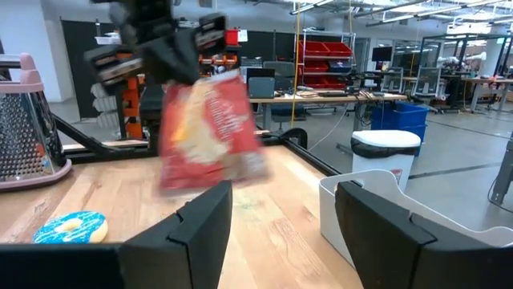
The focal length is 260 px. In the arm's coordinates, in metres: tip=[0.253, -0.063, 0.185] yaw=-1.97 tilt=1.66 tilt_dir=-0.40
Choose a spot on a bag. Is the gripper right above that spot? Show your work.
Bag: at (209, 145)
Spot straight below the gripper: below the image
Gap right in the image ~ -0.057 m
Gap up in the image ~ 0.142 m
Image right, in the arm's axes = (cos(yaw), sin(yaw)) = (cos(-1.97), sin(-1.97)) = (-0.389, -0.921)
Image up, in the arm's axes = (-sin(yaw), cos(yaw)) = (0.921, -0.389)
Move = gap right * image right + gap up * image up = -0.057 * (-0.389, -0.921) + 0.142 * (0.921, -0.389) = (0.153, -0.003) m
New position = tip + move = (0.253, -0.063) + (0.153, -0.003) = (0.406, -0.066) m
Length of the move = sqrt(0.153**2 + (-0.003)**2) = 0.153 m
Lined up (within 0.02 m)? 0.153 >= 0.02, so no
